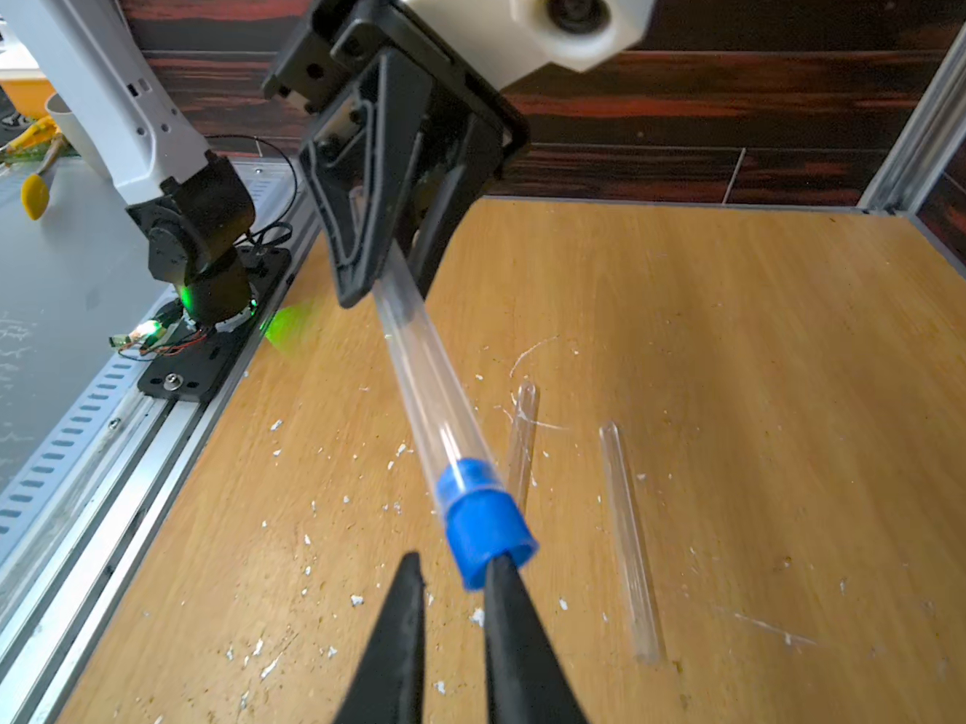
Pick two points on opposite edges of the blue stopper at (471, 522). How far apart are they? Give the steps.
True span ≈ 1.5 cm
Edges: (447, 536), (513, 501)
Span in pixels = √((513 - 447)² + (536 - 501)²) = 75 px
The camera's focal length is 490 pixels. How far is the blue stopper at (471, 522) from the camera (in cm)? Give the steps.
Distance = focal length · true span / span in pixels = 490 · 1.5 / 75 = 9.8 cm
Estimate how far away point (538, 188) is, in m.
0.722
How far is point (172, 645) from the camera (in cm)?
30.4
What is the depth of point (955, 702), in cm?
26.5
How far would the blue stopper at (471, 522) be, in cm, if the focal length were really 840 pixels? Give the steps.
Distance = focal length · true span / span in pixels = 840 · 1.5 / 75 = 16.8 cm
